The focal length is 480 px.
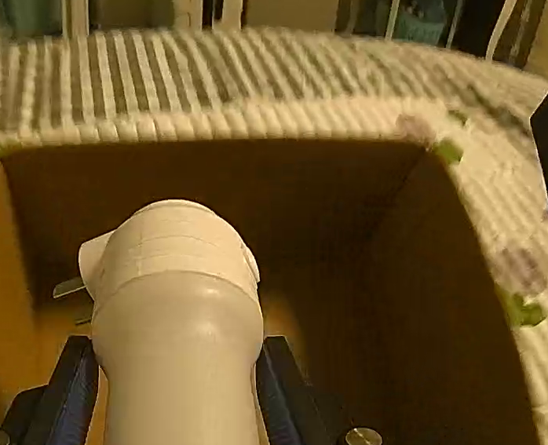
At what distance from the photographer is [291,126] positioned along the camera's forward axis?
0.399 meters

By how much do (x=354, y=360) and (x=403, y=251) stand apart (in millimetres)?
71

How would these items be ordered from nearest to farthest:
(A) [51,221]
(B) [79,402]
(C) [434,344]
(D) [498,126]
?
1. (B) [79,402]
2. (A) [51,221]
3. (C) [434,344]
4. (D) [498,126]

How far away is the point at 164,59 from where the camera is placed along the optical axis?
43.6cm

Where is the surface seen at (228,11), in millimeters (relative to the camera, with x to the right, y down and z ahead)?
(-141, -778, 1662)

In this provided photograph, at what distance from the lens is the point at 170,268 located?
10.6cm

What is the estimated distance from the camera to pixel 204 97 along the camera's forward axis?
0.406 m

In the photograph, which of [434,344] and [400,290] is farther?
[400,290]

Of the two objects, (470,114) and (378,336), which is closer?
(378,336)

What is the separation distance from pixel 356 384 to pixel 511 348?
105 mm

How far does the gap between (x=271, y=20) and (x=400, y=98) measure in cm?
146.9

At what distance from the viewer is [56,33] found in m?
1.885

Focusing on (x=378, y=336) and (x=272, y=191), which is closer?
(x=272, y=191)

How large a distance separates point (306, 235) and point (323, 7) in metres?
1.774

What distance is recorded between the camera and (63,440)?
0.076 m

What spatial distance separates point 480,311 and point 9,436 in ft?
0.683

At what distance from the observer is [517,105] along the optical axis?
473 mm

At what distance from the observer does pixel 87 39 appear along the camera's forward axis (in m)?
0.445

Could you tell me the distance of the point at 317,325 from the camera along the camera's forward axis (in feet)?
0.962

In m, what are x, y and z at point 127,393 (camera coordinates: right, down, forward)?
(-0.028, 0.035, 0.089)

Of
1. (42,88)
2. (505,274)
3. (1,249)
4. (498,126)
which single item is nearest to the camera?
(1,249)

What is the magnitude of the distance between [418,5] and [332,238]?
2156 millimetres

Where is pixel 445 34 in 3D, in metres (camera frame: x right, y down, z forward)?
(0.976, -1.002, 2.393)
